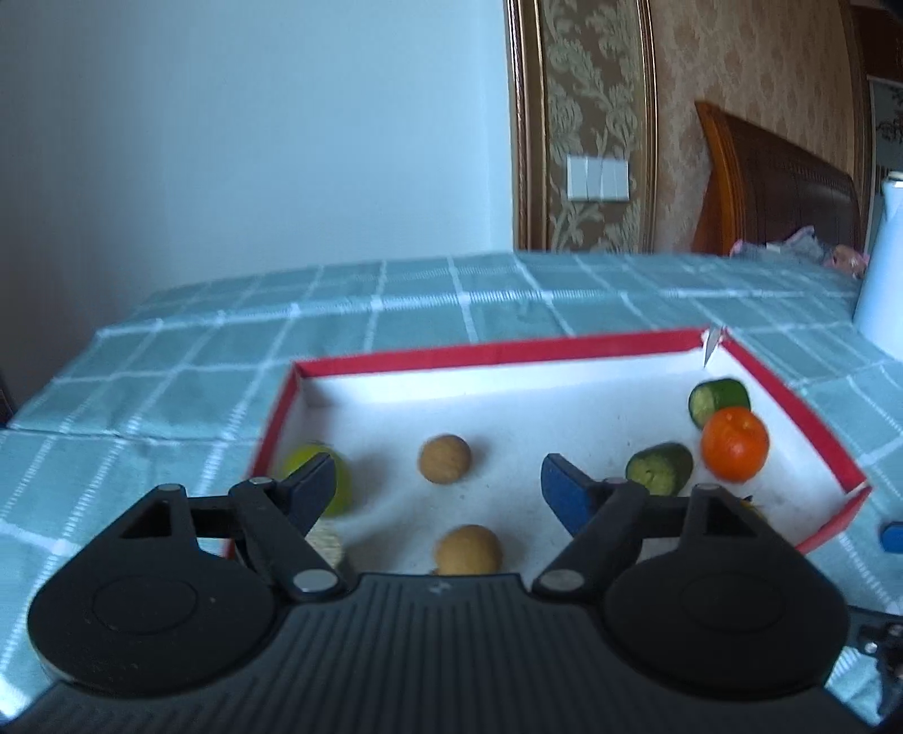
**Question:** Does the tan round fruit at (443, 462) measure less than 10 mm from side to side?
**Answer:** No

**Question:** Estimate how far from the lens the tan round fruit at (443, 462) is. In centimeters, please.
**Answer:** 19.8

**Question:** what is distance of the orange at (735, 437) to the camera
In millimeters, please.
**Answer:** 180

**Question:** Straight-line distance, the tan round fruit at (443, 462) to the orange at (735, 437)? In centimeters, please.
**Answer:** 15.6

